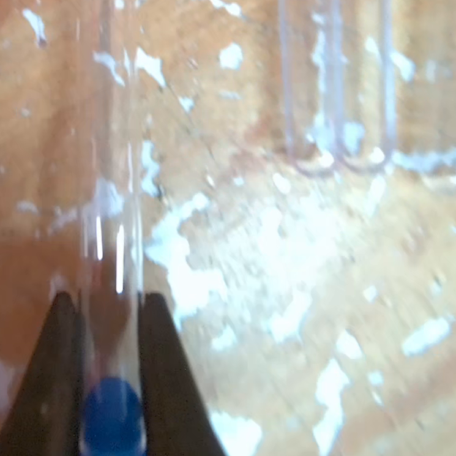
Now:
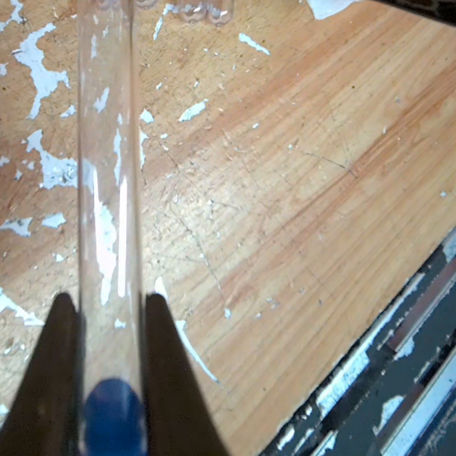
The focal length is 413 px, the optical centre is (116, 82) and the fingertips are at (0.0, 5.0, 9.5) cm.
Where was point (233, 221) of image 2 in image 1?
out of view
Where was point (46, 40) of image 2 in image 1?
[193, 223]
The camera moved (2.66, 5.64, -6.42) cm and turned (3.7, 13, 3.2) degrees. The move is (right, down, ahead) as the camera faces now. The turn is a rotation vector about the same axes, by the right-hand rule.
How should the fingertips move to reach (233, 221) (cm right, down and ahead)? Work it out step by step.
Match in image 1: out of view, so can't triangulate
Depth by eye ≈ 19.0 cm
Right of the camera ≈ 5.4 cm
Down from the camera ≈ 6.0 cm
Offset = (right, down, depth) − fingertips = (5.4, 6.0, 19.0) − (0.0, 5.0, 9.5) = (5.4, 1.0, 9.5) cm
Between the fingers? no
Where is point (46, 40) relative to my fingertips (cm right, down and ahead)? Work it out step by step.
Match in image 1: (193, 223)
Lens distortion: small
Without the rotation = (193, 223) rotated by (-3.7, -13, -3.2) degrees = (108, 249)
Disparity in y = 249 − 40 = 209 px
Pixels from centre = 249 − 82 = 167 px
Depth = (focal length × move down − pixels from centre × move ahead) ÷ disparity = (413 × 5.64 − 167 × (-6.42)) ÷ 209 = (2329.32 − (-1072.14)) ÷ 209 = 3401.46 ÷ 209 = 16.3 cm
Right of the camera = (x − centre x) × depth ÷ focal length = (46 − 116) × 16.3 ÷ 413 = -2.8 cm
Down from the camera = (y − centre y) × depth ÷ focal length = (40 − 82) × 16.3 ÷ 413 = -1.7 cm
Offset = (right, down, depth) − fingertips = (-2.8, -1.7, 16.3) − (0.0, 5.0, 9.5) = (-2.8, -6.7, 6.8) cm
Between the fingers? no
